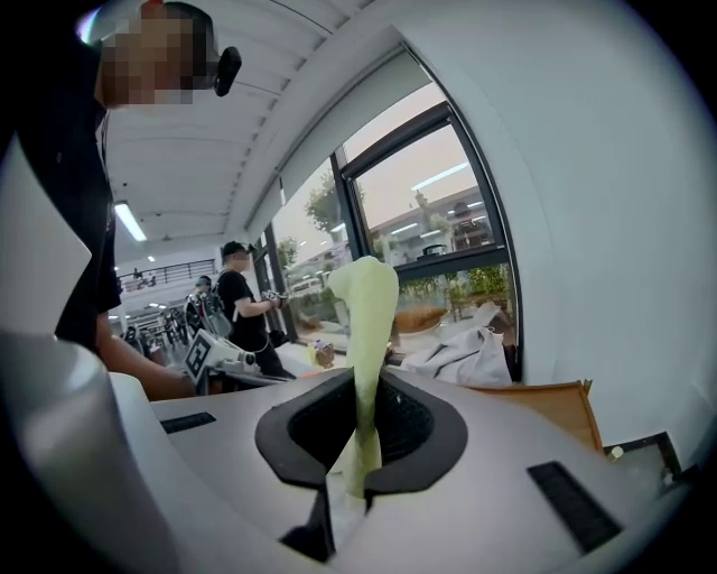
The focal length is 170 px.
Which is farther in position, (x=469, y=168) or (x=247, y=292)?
(x=247, y=292)

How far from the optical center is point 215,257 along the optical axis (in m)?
2.783

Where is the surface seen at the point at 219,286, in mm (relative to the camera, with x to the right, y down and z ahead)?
(-1027, 6, 965)

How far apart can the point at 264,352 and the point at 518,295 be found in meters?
1.582

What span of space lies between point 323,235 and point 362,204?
54.5 cm

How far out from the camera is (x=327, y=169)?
4.117ft

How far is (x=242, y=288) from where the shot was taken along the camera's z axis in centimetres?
103.9

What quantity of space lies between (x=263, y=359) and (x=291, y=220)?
146.9 centimetres

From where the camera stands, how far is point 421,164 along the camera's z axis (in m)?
0.818

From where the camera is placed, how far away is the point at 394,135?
32.15 inches

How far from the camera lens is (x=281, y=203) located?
172.5 cm

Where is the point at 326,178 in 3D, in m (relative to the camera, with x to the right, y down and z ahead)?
(-0.336, -0.920, 1.293)

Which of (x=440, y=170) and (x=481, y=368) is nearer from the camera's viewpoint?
(x=481, y=368)

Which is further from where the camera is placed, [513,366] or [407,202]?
[407,202]

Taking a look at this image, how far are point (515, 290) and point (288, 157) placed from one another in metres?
2.229

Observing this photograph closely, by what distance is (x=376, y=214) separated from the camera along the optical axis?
3.583 feet

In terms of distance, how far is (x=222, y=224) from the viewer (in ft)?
8.828
